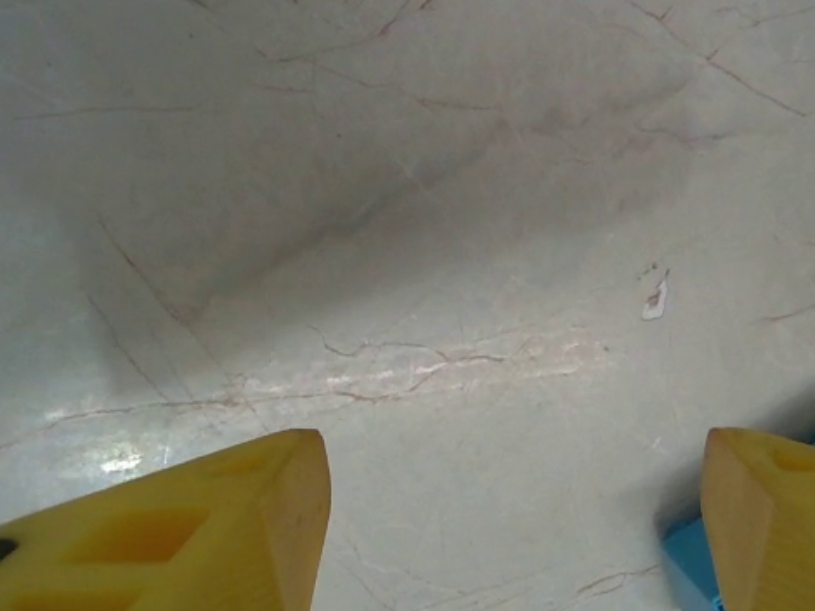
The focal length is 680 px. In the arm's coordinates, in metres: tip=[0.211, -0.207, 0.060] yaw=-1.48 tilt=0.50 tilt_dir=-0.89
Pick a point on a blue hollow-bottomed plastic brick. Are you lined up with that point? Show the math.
Blue hollow-bottomed plastic brick: pixel (685, 552)
Going straight down, the gripper lands at: (419, 354)
Error right in the image ≈ 0.058 m
Error up in the image ≈ -0.056 m
Image right, in the arm's axes = (cos(yaw), sin(yaw)) = (cos(-1.48), sin(-1.48)) = (0.091, -0.996)
Image up, in the arm's axes = (-sin(yaw), cos(yaw)) = (0.996, 0.091)
Move = error right × image right + error up × image up = 0.058 × (0.091, -0.996) + (-0.056) × (0.996, 0.091) = (-0.050, -0.063) m
Goal = tip + move = (0.211, -0.207) + (-0.050, -0.063) = (0.161, -0.270) m
Distance to move = √((-0.050)² + (-0.063)²) = 0.080 m
Lined up (within 0.02 m)? 0.080 ≥ 0.02, so no
